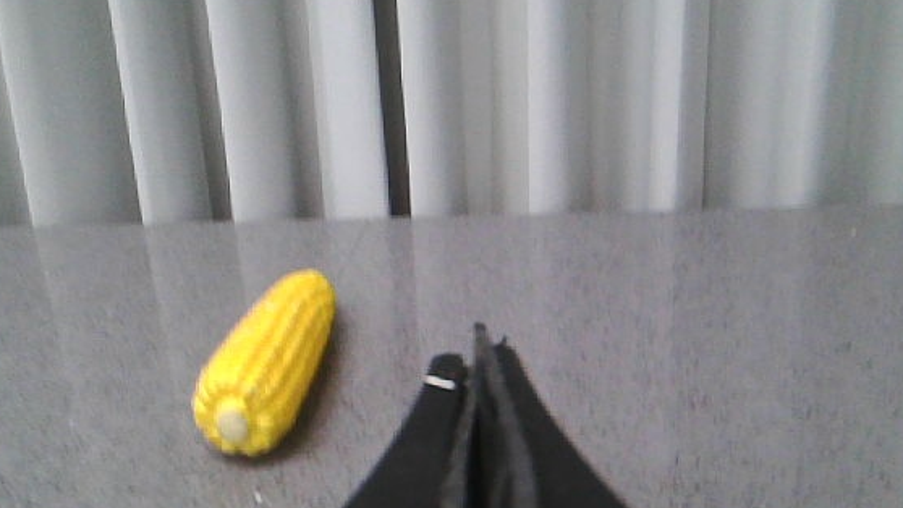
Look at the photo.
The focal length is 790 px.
What's the minimum gripper opening that fits around the corn at (x=253, y=382)?
1.9 inches

Give the depth of the corn at (x=253, y=382) relative to the camera.
15.0 inches

